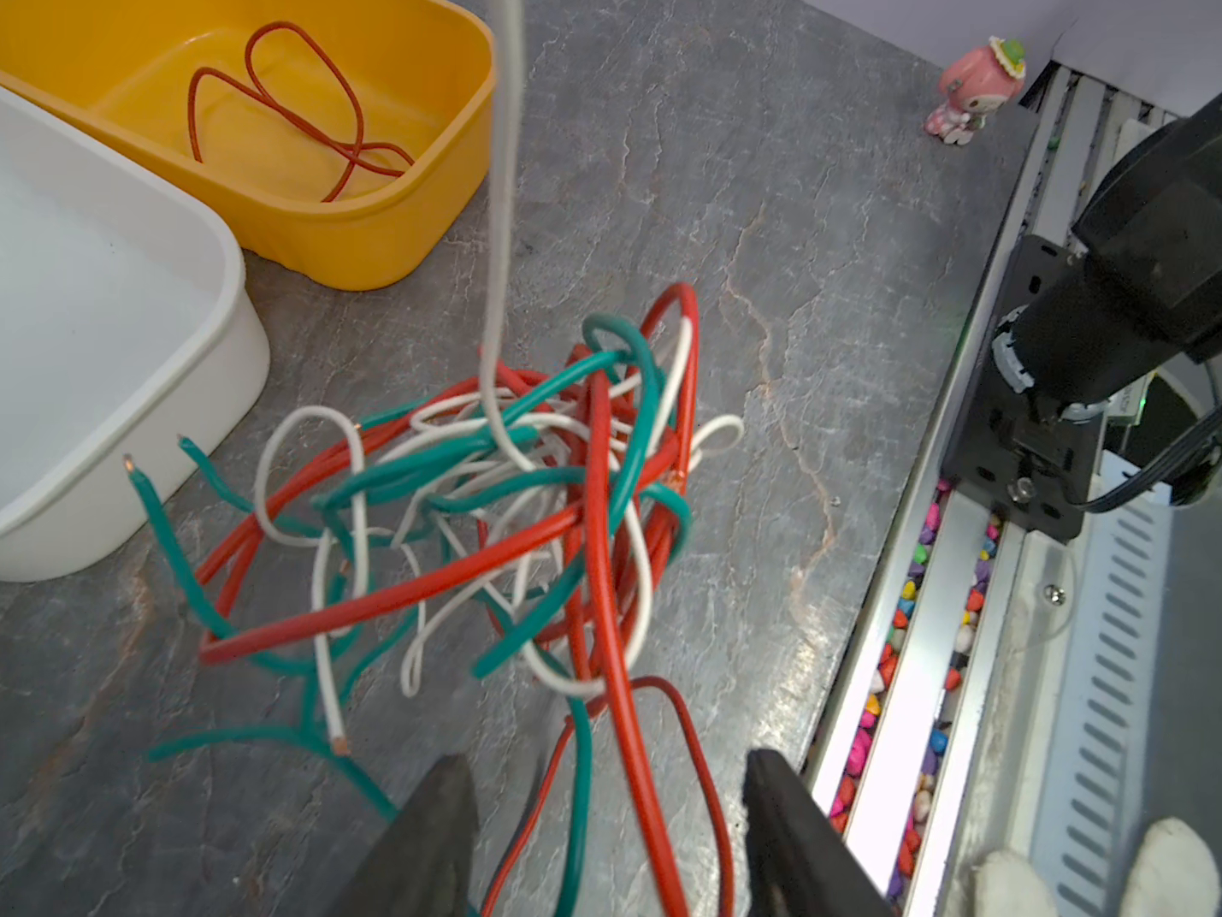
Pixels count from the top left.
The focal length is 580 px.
Q: Width across the pink figurine @ (x=978, y=80), please. Measure in cm. No need to be exact. Digits only.
A: 4
Q: What's the as-the-crow-flies distance from the yellow tub @ (x=459, y=159) to the pink figurine @ (x=978, y=80)? Measure in cm. No need to be exact. Digits only.
A: 35
Q: Which one's further back, the pink figurine @ (x=978, y=80) or the yellow tub @ (x=459, y=159)?
A: pink figurine
